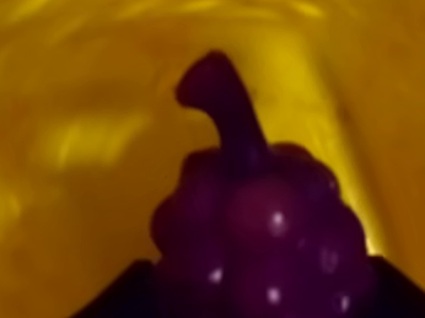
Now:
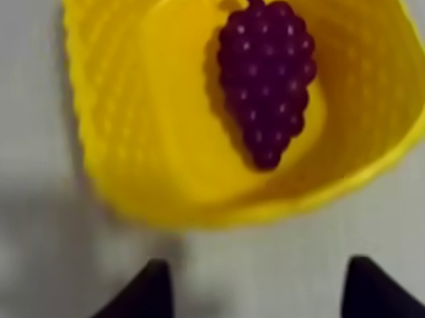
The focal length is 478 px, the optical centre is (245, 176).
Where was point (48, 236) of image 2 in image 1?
out of view
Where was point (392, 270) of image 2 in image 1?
out of view
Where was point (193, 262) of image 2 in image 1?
out of view
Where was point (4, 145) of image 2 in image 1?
out of view
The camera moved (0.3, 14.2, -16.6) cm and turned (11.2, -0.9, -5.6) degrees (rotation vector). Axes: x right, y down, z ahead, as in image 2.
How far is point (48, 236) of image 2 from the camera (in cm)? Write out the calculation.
In image 1: out of view, so can't triangulate
Estimated depth: about 34.8 cm
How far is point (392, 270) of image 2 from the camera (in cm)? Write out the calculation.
In image 1: out of view, so can't triangulate
Estimated depth: about 33.5 cm
